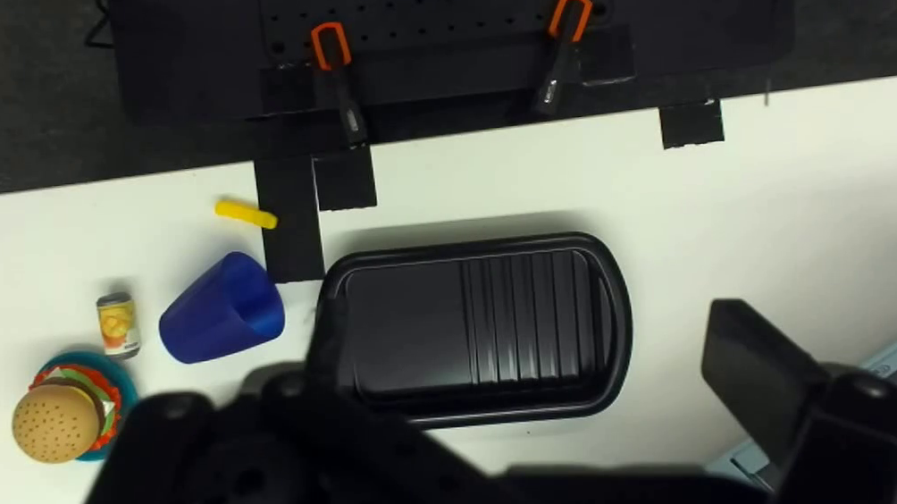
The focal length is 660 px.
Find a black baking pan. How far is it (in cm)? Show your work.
Location: (406, 323)
Opposite edges: (462, 243), (478, 425)
Apparent size = sqrt((478 - 462)^2 + (425 - 243)^2) = 183 px
True size: about 15.1 cm
Distance = focal length * true size / apparent size = 660 * 15.1 / 183 = 54.5 cm
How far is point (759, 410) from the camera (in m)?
0.14
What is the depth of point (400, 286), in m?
0.56
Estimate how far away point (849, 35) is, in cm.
122.8
